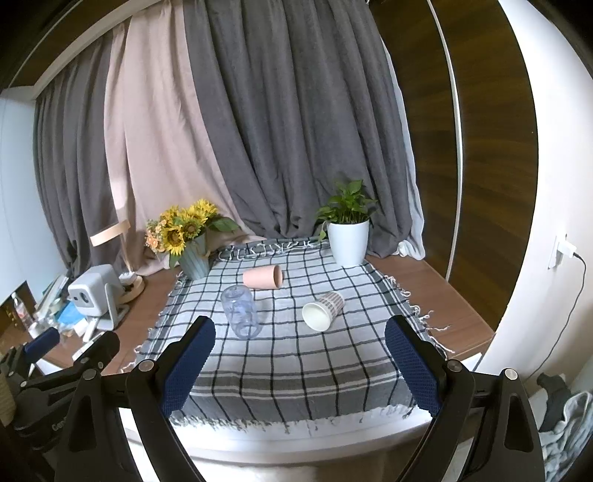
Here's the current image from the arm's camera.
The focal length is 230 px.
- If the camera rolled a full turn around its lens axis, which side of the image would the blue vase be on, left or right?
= left
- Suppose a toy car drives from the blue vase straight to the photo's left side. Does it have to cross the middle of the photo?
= no
